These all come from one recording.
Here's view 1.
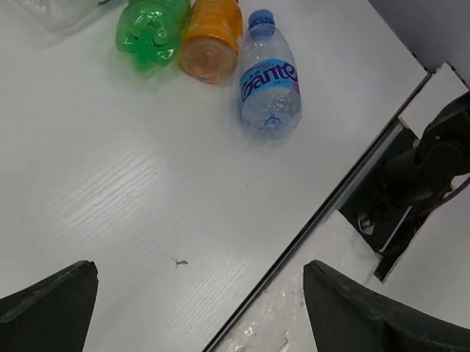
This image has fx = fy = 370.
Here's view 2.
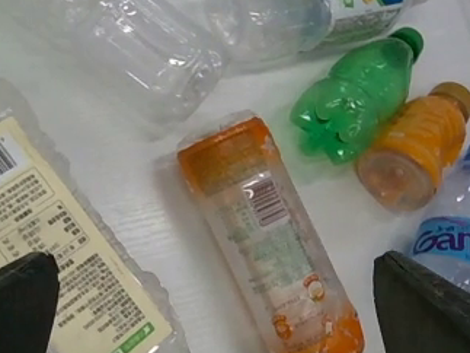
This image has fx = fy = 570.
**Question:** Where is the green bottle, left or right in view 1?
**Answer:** left

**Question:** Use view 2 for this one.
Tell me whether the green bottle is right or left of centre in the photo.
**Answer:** right

